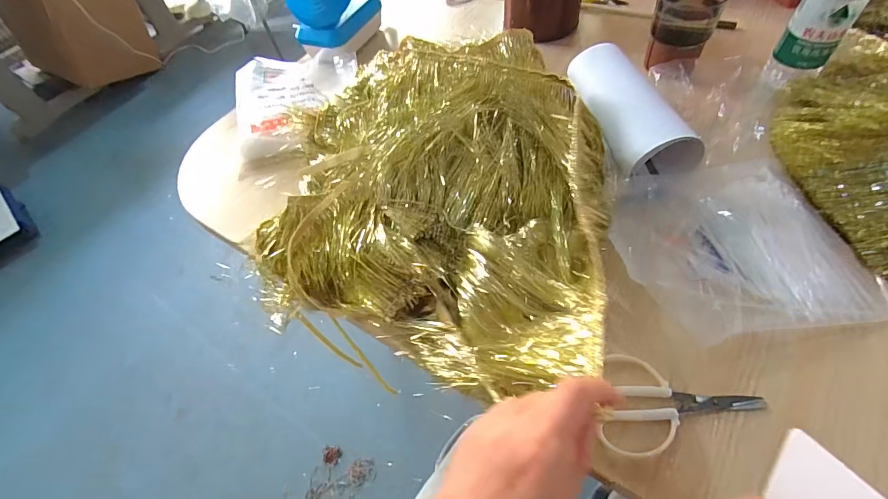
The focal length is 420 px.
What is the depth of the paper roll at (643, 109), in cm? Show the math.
Edge pixels: (576, 54), (680, 172)
Actual size ≈ 19.8 cm
Size in pixels = √((680 - 576)² + (172 - 54)²) = 157 px
Distance = focal length · actual size / size in pixels = 420 · 19.8 / 157 = 53.0 cm
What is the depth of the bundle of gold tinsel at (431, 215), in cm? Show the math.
Edge pixels: (493, 36), (493, 403)
Actual size ≈ 39.3 cm
Size in pixels = 403 - 36 = 367 px
Distance = focal length · actual size / size in pixels = 420 · 39.3 / 367 = 45.0 cm
